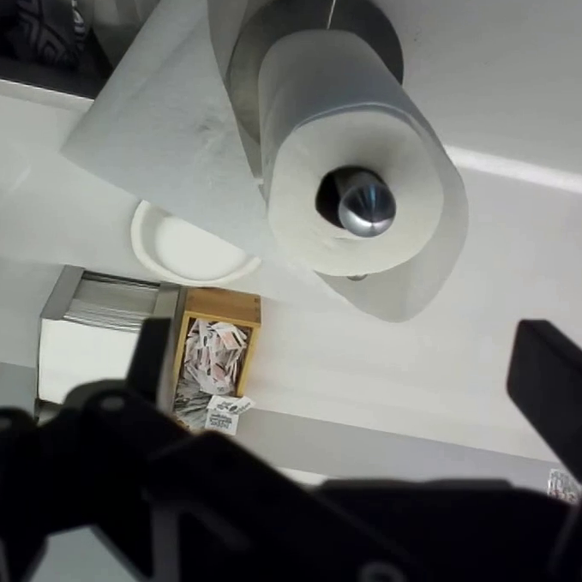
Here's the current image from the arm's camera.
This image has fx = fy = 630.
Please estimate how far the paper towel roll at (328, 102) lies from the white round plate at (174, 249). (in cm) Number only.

35.5

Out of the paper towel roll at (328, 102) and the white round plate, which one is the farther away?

white round plate

